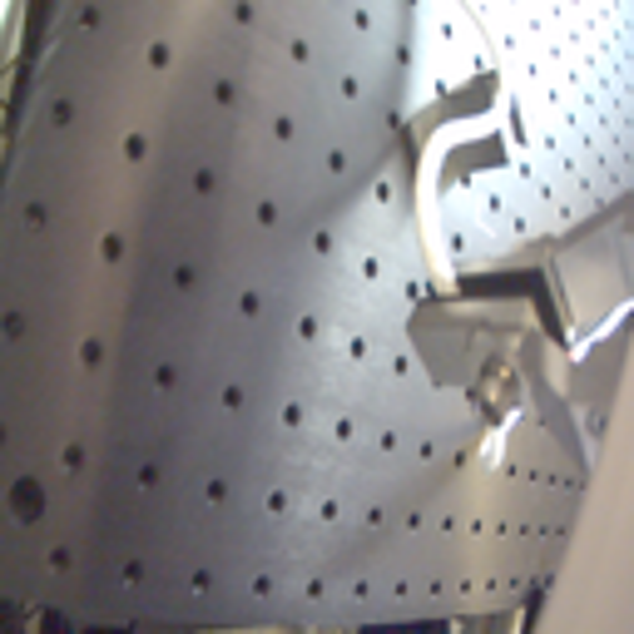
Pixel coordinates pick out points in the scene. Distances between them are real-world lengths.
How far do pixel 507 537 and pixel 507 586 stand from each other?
0.025 meters

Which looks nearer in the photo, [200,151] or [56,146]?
[56,146]

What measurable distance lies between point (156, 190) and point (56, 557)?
0.300 ft

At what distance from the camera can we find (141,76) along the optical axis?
149mm

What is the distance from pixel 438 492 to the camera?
0.233 meters

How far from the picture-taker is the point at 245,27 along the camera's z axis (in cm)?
17.0

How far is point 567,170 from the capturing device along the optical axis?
0.981 ft

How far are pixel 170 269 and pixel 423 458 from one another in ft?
0.420

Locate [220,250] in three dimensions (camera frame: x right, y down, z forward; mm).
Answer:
(-33, -17, 167)

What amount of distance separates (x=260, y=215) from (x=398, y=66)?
0.082m

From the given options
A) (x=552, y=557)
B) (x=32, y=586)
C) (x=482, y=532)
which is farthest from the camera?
(x=552, y=557)

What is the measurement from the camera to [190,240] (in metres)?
0.161

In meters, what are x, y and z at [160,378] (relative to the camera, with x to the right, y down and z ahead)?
(-0.052, 0.014, 0.163)

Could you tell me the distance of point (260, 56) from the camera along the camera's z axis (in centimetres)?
17.3

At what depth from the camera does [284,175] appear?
0.181 metres

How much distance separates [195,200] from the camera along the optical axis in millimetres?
162

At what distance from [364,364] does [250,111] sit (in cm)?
8.5

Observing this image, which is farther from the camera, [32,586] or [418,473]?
[418,473]

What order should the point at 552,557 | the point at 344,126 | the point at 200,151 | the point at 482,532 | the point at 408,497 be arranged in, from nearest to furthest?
the point at 200,151, the point at 344,126, the point at 408,497, the point at 482,532, the point at 552,557

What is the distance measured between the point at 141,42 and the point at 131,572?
0.418 feet

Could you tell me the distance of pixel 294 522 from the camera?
18.7 cm

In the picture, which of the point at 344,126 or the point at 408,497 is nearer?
the point at 344,126

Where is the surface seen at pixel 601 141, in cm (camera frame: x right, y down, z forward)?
(20.2, -9.8, 33.1)
